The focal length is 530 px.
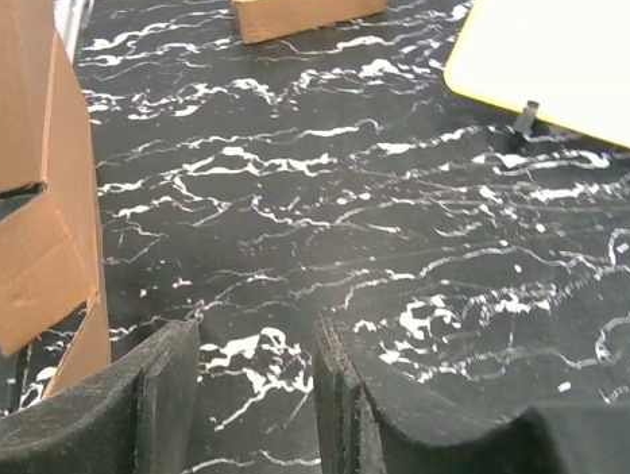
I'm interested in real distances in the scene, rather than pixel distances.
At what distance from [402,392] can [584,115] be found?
0.482 metres

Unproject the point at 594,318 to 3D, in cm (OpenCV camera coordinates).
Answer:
(21.4, 6.2, 41.5)

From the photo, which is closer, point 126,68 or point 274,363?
point 274,363

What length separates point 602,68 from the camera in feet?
1.635

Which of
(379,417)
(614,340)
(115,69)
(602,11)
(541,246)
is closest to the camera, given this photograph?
(379,417)

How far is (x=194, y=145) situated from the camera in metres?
0.555

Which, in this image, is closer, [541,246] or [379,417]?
[379,417]

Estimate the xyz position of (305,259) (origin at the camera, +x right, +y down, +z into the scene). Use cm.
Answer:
(-0.9, 2.0, 46.1)

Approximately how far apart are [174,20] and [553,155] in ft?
1.605

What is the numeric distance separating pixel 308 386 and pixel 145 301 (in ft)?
0.528

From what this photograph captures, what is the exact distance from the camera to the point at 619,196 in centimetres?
48.4

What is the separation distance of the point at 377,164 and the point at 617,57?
22.8 centimetres

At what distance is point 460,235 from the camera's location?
0.468 m

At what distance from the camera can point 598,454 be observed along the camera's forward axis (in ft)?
0.125

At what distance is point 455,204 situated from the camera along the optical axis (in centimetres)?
48.8

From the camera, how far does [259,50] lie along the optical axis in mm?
644

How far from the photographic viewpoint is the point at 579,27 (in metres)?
0.508

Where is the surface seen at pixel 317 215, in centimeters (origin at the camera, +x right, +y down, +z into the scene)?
(0.2, -1.9, 49.0)

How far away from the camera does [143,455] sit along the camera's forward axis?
10.7 cm

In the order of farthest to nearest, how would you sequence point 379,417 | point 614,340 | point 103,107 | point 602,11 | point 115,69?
point 115,69 > point 103,107 > point 602,11 > point 614,340 > point 379,417

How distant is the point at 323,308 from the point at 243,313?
2.58 inches

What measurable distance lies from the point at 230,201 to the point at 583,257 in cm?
31.1
